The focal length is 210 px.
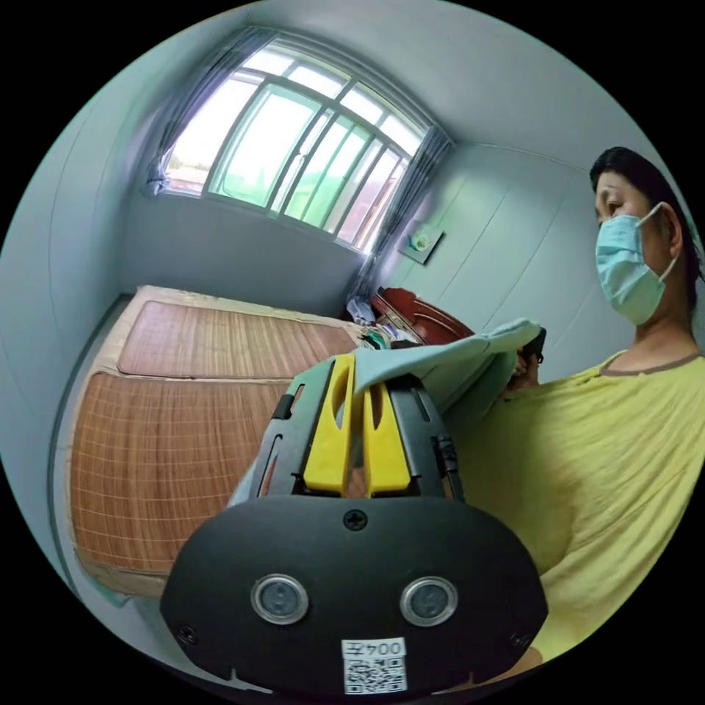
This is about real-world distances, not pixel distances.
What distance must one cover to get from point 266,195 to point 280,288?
3.535 feet

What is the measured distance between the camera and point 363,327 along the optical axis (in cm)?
247.4

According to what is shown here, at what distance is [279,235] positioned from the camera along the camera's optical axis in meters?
1.900

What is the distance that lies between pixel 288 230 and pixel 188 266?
1112 mm

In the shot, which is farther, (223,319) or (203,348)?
(223,319)

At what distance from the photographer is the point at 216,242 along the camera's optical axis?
5.145 ft

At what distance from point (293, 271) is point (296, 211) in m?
0.704

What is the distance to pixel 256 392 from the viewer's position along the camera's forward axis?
1.009m

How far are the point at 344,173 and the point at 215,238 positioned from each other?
1.631 meters

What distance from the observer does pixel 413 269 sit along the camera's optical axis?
251.1cm

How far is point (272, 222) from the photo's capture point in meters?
1.773

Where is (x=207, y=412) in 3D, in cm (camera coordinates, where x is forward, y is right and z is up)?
(76.7, -65.0, -23.5)

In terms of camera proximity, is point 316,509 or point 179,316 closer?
point 316,509

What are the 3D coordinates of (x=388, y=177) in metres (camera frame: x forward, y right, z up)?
(2.115, 0.466, 2.429)

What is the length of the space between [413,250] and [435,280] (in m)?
0.546

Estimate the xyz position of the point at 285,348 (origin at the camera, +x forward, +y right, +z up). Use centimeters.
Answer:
(144.3, -49.4, 7.7)

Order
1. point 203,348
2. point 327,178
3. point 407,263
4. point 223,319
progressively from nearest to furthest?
1. point 203,348
2. point 223,319
3. point 327,178
4. point 407,263

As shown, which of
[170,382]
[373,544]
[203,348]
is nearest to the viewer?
[373,544]

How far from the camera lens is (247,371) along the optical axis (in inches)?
43.30

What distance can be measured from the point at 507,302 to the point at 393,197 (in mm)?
1899

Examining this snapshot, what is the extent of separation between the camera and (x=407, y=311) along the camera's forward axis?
2.511 metres

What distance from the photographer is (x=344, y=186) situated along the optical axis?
78.02 inches
